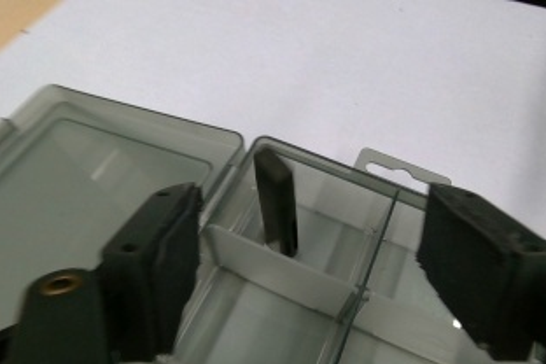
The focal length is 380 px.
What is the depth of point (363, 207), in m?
0.162
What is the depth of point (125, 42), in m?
0.255
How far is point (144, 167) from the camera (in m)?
0.201
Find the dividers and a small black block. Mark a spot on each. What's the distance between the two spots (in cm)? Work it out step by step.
Dividers: at (291, 284), depth ≈ 15.4 cm
Small black block: at (277, 202), depth ≈ 14.8 cm
Difference in the image plane ≈ 3.4 cm
Depth difference = 15.4 - 14.8 = 0.6 cm
Total distance = √(difference in the image plane² + depth difference²) = √(3.4² + 0.6²) = 3.5 cm
